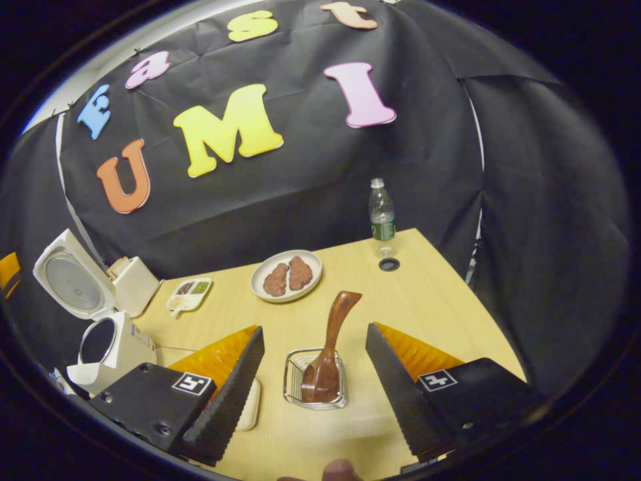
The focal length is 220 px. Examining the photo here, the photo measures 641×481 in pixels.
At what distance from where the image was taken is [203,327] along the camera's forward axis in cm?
45.5

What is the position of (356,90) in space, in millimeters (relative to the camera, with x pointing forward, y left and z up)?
(555, -132, 581)

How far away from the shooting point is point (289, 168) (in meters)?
0.67

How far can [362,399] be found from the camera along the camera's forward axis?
9.24 inches

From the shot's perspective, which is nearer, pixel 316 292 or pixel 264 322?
pixel 264 322

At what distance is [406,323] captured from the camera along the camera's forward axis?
1.165 feet

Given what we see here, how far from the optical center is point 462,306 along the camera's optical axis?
341 mm

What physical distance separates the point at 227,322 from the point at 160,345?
240 millimetres

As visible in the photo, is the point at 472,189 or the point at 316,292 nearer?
the point at 316,292

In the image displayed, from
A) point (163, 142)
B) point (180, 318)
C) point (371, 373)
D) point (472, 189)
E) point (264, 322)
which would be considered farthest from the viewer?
point (472, 189)

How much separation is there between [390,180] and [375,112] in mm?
282

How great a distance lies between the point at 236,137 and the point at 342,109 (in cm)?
37.4

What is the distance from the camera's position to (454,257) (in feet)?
2.79

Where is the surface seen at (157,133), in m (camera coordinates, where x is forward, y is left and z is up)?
(0.534, 0.609, 0.468)

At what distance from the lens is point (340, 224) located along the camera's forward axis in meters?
0.76

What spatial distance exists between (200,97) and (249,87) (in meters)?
0.19

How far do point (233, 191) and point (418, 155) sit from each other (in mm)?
671

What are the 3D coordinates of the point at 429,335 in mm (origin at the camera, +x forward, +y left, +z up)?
(312, -196, -189)

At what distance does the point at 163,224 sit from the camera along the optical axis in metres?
0.68

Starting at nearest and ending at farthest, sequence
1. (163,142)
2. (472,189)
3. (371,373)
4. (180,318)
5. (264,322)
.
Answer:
(371,373) < (264,322) < (180,318) < (163,142) < (472,189)

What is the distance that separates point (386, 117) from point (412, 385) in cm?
78.8

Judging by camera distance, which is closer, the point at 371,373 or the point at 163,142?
the point at 371,373

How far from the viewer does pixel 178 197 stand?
25.88 inches
